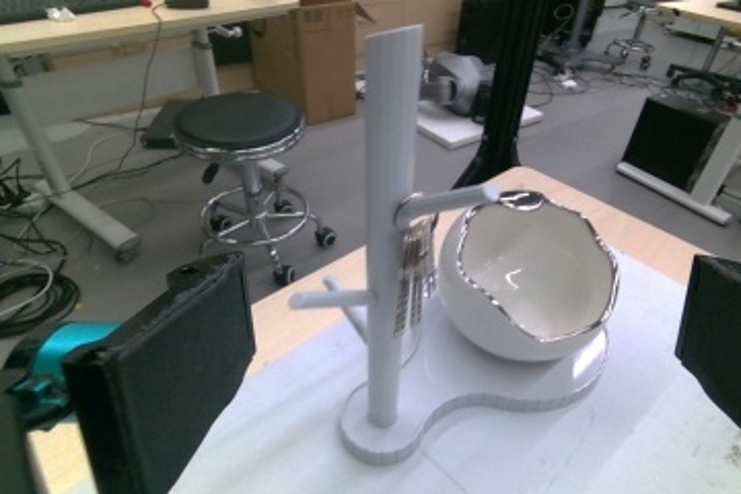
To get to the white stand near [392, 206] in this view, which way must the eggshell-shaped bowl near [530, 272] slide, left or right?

left

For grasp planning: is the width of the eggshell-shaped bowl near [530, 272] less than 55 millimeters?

No

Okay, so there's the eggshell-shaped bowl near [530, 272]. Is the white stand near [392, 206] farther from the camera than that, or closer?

closer

